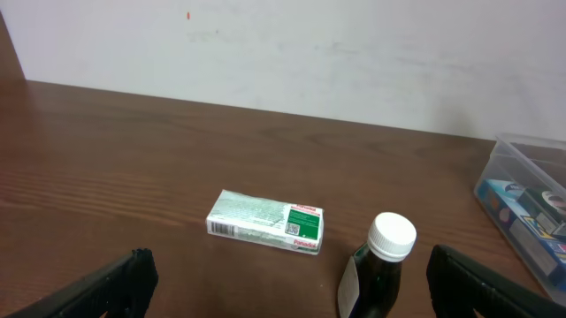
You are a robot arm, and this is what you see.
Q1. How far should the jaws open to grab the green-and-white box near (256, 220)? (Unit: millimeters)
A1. Approximately 49 mm.

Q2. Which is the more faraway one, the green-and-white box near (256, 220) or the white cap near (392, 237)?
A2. The green-and-white box is the farther one.

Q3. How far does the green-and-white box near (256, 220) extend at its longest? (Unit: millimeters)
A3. About 121 mm.

